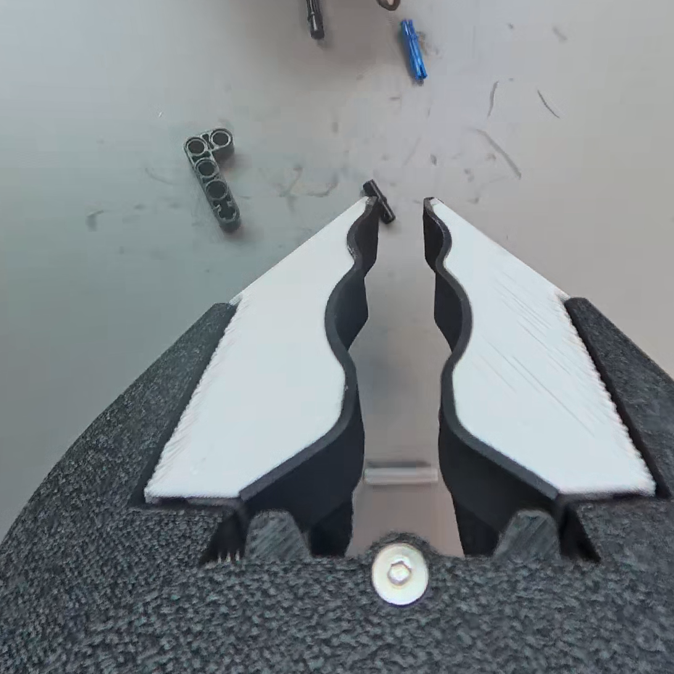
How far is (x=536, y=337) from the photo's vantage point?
8.4 cm

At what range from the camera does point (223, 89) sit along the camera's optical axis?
0.554 feet

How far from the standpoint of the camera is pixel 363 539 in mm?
165

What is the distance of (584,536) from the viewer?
0.061m

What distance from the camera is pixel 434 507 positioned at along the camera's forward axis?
6.59 inches

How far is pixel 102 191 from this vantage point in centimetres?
16.3

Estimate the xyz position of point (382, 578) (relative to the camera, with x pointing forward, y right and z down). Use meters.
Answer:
(0.057, 0.006, 0.024)

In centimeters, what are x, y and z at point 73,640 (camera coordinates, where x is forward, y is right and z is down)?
(6.0, -2.5, 2.9)

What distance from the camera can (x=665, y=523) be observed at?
0.196 ft

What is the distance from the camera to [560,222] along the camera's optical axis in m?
0.179

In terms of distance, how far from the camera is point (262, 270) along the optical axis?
0.547 ft
